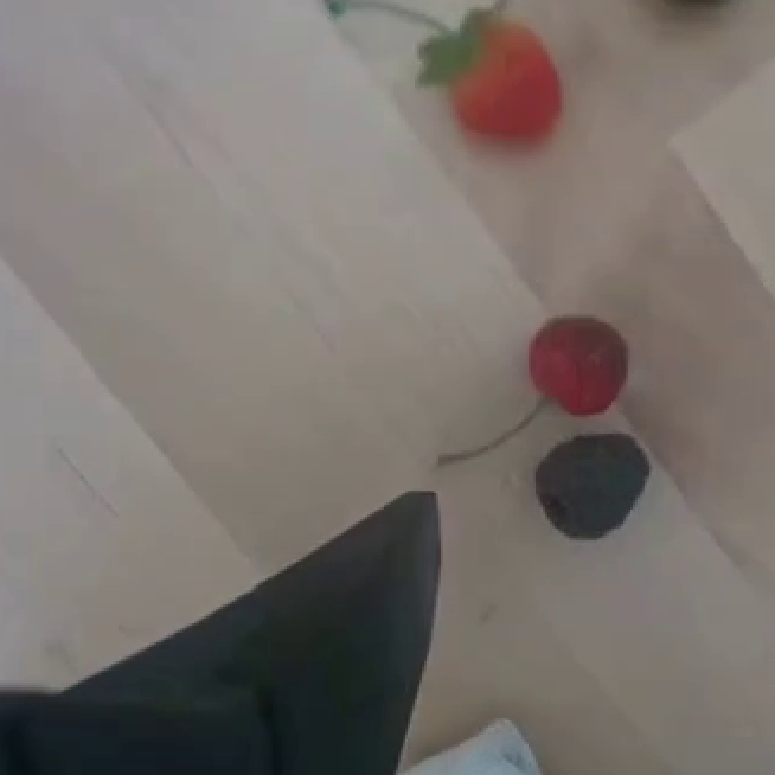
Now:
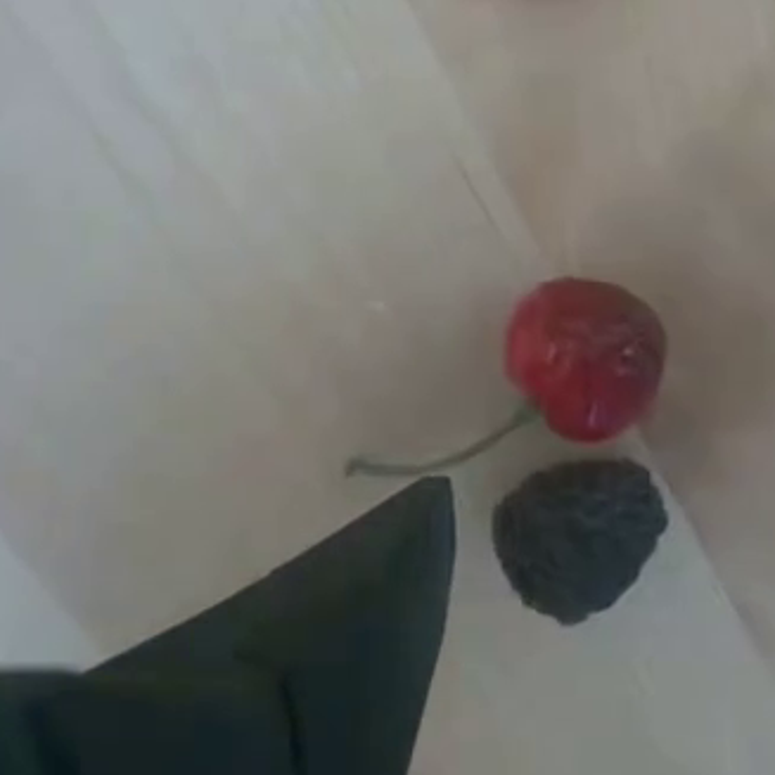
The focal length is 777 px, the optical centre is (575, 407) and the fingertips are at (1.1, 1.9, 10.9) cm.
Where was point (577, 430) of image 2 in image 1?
[577, 407]
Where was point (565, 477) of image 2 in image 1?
[574, 438]
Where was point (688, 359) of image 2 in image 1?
[650, 364]
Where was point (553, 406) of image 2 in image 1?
[560, 394]
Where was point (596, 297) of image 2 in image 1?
[579, 325]
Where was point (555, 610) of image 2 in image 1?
[577, 535]
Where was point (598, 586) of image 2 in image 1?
[606, 517]
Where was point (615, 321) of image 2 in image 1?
[593, 338]
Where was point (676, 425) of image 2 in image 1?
[648, 409]
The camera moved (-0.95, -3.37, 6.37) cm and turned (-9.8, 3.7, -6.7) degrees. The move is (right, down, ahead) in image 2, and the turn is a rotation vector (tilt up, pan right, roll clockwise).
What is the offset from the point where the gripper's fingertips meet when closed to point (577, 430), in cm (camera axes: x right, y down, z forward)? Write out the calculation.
In image 1: (577, 407)
Lens distortion: small
Without the rotation = (577, 407) rotated by (9.8, -3.7, 6.7) degrees = (534, 270)
Shift in y = 270 - 430 = -160 px
Pixels from centre = 270 - 407 = -137 px
Depth = (focal length * move down - pixels from centre * move ahead) / shift = (777 * (-3.37) - (-137) * 6.37) / (-160) = (-2618.49 - (-872.69)) / (-160) = -1745.8 / (-160) = 10.9 cm
Right of the camera = (x - centre x) * depth / focal length = (577 - 575) * 10.9 / 777 = 0.0 cm
Down from the camera = (y - centre y) * depth / focal length = (430 - 407) * 10.9 / 777 = 0.3 cm
Offset = (right, down, depth) - fingertips = (0.0, 0.3, 10.9) - (1.1, 1.9, 10.9) = (-1.1, -1.6, 0.0) cm
Is that point where the fingertips would close? maybe
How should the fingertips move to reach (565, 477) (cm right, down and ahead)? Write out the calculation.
In image 1: (574, 438)
Lens distortion: small
Without the rotation = (574, 438) rotated by (9.8, -3.7, 6.7) degrees = (528, 301)
Shift in y = 301 - 477 = -176 px
Pixels from centre = 301 - 407 = -106 px
Depth = (focal length * move down - pixels from centre * move ahead) / shift = (777 * (-3.37) - (-106) * 6.37) / (-176) = (-2618.49 - (-675.22)) / (-176) = -1943.27 / (-176) = 11.0 cm
Right of the camera = (x - centre x) * depth / focal length = (565 - 575) * 11.0 / 777 = -0.1 cm
Down from the camera = (y - centre y) * depth / focal length = (477 - 407) * 11.0 / 777 = 1.0 cm
Offset = (right, down, depth) - fingertips = (-0.1, 1.0, 11.0) - (1.1, 1.9, 10.9) = (-1.2, -0.9, 0.1) cm
Is that point where the fingertips would close? yes
